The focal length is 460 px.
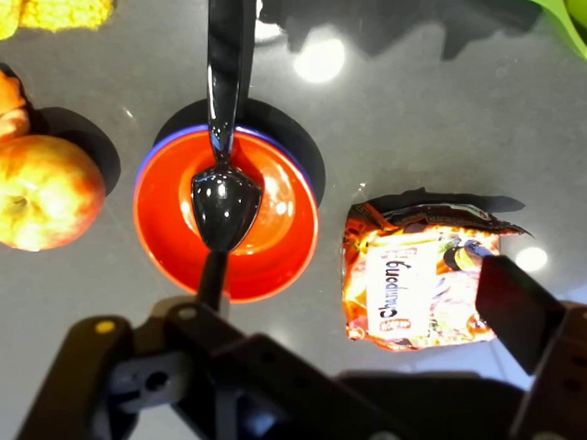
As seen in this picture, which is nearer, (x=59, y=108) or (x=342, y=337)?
(x=59, y=108)

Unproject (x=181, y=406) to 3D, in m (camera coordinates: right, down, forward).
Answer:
(-0.028, 0.046, 0.113)

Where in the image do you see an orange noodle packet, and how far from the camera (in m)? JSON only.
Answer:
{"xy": [403, 298], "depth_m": 0.402}

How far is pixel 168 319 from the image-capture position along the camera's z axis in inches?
4.35

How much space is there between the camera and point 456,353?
49.3 cm

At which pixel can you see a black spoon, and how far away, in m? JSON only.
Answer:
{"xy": [225, 203], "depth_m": 0.349}

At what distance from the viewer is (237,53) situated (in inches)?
10.83

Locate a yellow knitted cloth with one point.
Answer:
(62, 8)

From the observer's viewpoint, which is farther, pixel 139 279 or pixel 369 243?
pixel 139 279

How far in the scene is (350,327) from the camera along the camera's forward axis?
1.432 feet

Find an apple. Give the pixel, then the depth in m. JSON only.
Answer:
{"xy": [37, 190], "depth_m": 0.306}

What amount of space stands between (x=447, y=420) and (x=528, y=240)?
1.208ft

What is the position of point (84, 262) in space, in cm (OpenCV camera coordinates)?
(-20.1, 4.1, 43.7)

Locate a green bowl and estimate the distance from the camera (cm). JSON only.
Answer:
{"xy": [580, 39], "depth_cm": 23.5}

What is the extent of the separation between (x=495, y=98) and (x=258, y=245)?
0.696 ft

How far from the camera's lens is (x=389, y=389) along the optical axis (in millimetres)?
93

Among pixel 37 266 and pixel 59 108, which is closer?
pixel 59 108

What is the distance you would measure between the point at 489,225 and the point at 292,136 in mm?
164

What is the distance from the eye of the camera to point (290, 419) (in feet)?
0.252

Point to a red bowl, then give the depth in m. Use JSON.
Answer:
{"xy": [270, 273], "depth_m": 0.368}

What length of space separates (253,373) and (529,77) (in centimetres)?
32.7

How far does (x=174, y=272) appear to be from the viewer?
1.195ft

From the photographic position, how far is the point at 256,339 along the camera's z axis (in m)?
0.096
